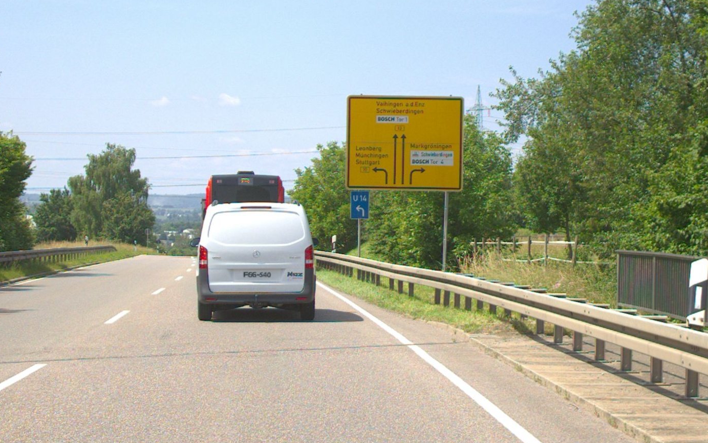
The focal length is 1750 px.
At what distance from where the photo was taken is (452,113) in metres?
56.6

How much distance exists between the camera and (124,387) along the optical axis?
16199 mm

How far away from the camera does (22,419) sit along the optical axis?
13.7 metres

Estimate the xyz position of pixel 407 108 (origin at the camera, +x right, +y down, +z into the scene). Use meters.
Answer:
(1.73, -3.61, 56.58)

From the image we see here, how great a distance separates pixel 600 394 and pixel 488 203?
4961cm

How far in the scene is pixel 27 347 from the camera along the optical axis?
21.5 m

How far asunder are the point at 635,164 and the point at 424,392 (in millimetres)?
17718

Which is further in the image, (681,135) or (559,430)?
(681,135)

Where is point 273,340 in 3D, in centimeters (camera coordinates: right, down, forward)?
(-106, 155, 2303)

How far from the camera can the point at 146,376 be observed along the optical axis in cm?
1766

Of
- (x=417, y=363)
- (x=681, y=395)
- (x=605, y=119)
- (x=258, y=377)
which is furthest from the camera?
(x=605, y=119)

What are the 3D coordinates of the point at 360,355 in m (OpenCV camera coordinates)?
(0.08, 1.56, 20.60)

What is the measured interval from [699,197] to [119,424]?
16297 millimetres

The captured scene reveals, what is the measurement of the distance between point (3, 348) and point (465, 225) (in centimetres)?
4428

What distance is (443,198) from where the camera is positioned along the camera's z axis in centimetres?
6728

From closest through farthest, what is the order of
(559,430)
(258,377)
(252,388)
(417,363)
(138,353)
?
(559,430)
(252,388)
(258,377)
(417,363)
(138,353)

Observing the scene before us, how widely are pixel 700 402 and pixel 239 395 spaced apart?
13.3ft

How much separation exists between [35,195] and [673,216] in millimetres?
53486

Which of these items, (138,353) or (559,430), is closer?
(559,430)

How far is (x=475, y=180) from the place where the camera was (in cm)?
5664

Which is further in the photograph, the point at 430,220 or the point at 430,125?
the point at 430,220

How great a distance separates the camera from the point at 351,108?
184 feet

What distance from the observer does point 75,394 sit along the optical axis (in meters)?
15.6
